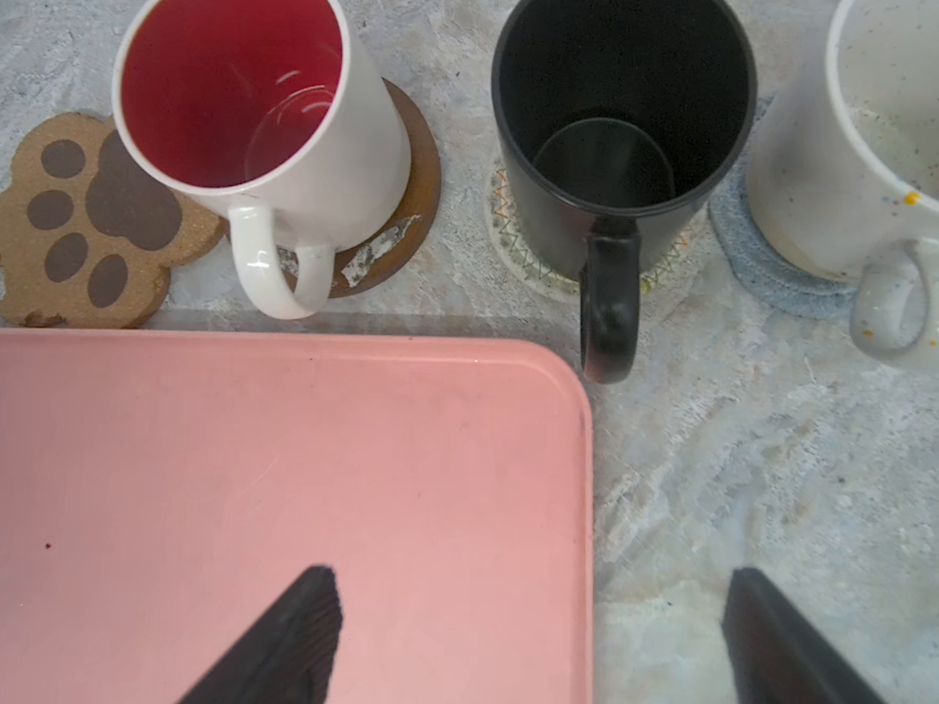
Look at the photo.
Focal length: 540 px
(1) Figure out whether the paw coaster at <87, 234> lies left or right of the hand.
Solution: left
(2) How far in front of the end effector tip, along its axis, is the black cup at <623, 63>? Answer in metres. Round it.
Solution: 0.17
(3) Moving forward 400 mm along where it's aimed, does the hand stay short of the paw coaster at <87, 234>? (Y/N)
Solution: N
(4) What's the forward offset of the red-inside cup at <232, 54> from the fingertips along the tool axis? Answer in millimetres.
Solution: 182
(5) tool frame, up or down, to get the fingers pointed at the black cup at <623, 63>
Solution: up
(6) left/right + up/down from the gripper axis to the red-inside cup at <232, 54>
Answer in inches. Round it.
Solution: 5 to the left; 3 up
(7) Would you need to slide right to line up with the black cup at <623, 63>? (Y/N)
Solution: Y
